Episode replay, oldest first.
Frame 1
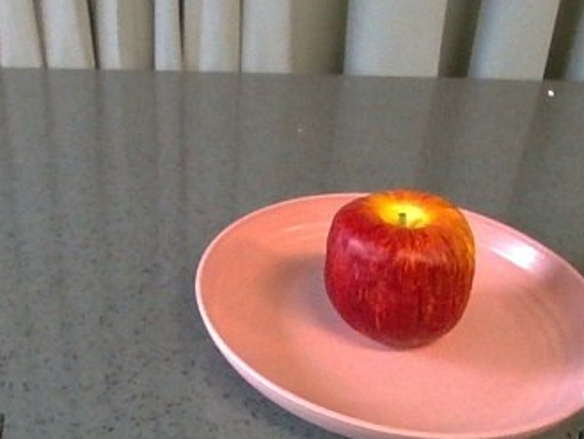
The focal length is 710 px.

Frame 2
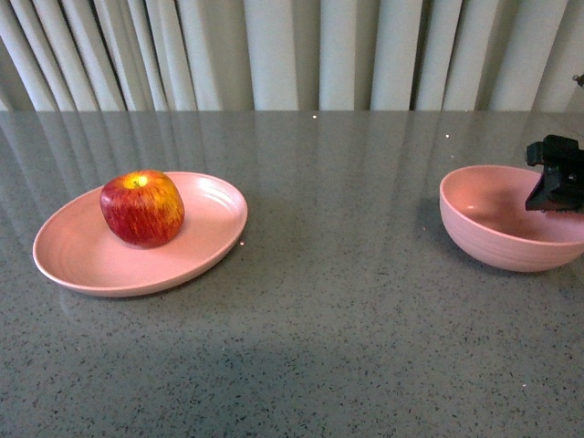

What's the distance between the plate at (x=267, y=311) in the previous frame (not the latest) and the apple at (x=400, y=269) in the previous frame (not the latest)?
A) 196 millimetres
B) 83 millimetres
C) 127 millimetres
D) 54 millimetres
B

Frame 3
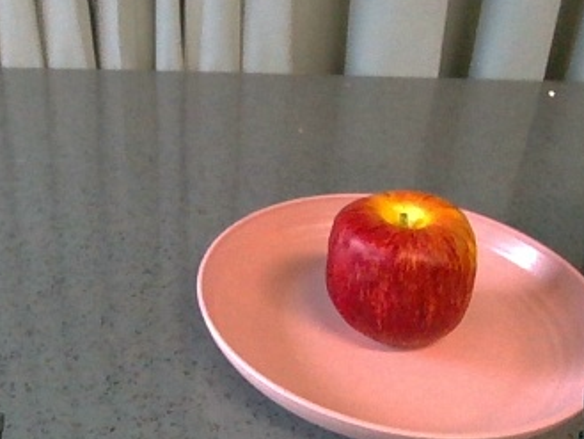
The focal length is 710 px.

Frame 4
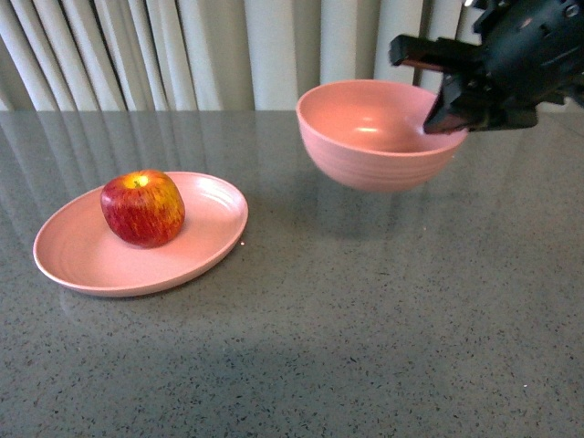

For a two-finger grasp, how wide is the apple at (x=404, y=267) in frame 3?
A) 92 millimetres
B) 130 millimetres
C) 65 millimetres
C

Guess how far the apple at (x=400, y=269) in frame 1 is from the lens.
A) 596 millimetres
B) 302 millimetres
B

